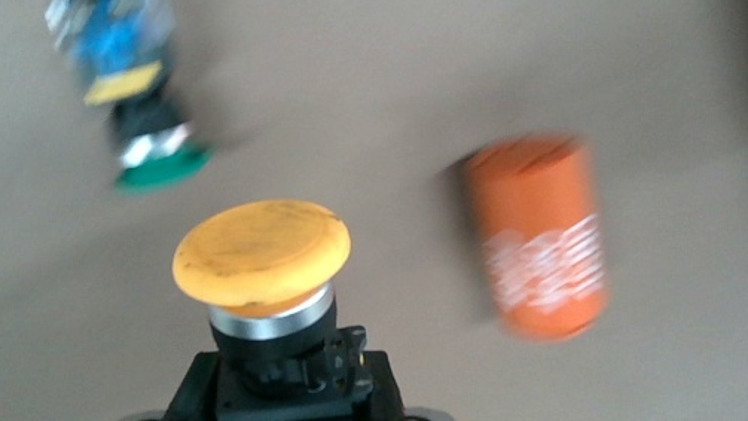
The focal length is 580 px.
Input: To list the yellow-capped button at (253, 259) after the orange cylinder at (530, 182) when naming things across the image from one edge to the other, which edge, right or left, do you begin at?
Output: right
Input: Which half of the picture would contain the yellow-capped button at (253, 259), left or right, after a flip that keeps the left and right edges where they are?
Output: left
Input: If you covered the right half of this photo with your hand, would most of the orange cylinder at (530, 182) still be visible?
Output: no
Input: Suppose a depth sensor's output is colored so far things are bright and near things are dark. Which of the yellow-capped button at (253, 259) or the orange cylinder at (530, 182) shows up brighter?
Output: the orange cylinder
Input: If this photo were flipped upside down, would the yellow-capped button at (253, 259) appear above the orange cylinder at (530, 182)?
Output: yes
